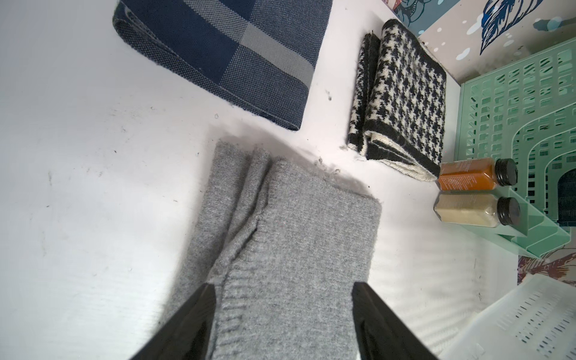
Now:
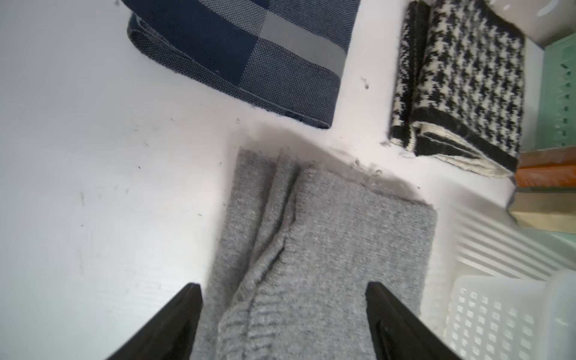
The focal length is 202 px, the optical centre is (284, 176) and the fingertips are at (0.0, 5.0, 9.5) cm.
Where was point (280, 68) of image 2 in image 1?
[257, 73]
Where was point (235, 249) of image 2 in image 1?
[211, 231]
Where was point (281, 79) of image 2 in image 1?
[258, 83]
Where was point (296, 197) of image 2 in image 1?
[268, 185]
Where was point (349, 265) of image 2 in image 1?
[311, 247]
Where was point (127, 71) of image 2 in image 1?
[108, 57]
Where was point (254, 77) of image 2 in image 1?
[234, 78]
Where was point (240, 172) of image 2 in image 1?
[218, 161]
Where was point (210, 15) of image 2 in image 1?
[196, 17]
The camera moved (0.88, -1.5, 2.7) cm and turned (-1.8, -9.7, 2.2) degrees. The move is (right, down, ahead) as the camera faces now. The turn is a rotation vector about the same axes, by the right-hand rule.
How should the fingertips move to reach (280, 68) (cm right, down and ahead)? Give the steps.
Same point in image 1: (257, 73)
Lens distortion: small
Without the rotation = (257, 73) rotated by (1.8, 9.7, -2.2) degrees = (287, 66)
Disparity in x = 287 - 280 = 7 px, too small to triangulate
Depth by eye ≈ 21.9 cm
Right of the camera ≈ -0.5 cm
Down from the camera ≈ -10.9 cm
Offset = (right, down, depth) - fingertips = (-0.5, -10.9, 21.9) - (0.0, 5.0, 9.5) = (-0.5, -15.9, 12.4) cm
Between the fingers? no
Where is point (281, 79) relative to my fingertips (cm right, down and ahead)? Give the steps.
Same point in image 1: (258, 83)
Lens distortion: small
Without the rotation = (258, 83) rotated by (1.8, 9.7, -2.2) degrees = (289, 76)
Disparity in x = 289 - 281 = 8 px, too small to triangulate
Depth by eye ≈ 22.2 cm
Right of the camera ≈ -0.3 cm
Down from the camera ≈ -9.9 cm
Offset = (right, down, depth) - fingertips = (-0.3, -9.9, 22.2) - (0.0, 5.0, 9.5) = (-0.3, -14.9, 12.7) cm
Between the fingers? no
